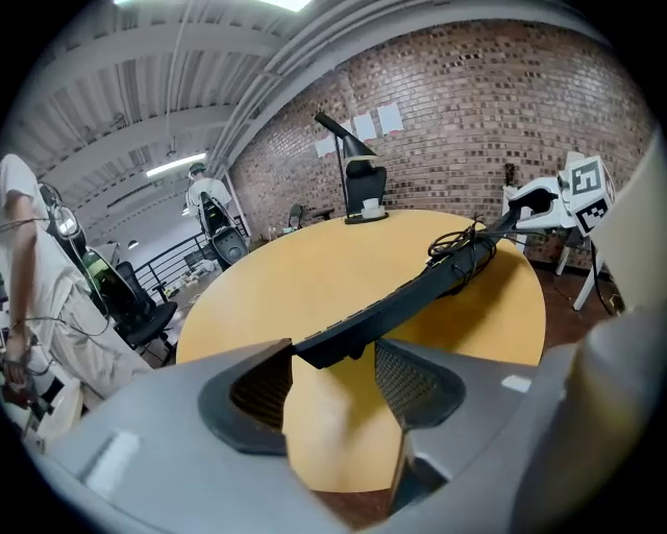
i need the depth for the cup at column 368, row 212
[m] 0.695 metres
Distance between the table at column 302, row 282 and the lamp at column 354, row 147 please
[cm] 58.8 centimetres
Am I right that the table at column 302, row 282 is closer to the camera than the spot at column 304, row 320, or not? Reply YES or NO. NO
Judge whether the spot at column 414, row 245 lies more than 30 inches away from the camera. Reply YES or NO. NO
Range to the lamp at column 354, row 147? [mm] 564 millimetres
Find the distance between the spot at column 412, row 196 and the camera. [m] 1.504 metres
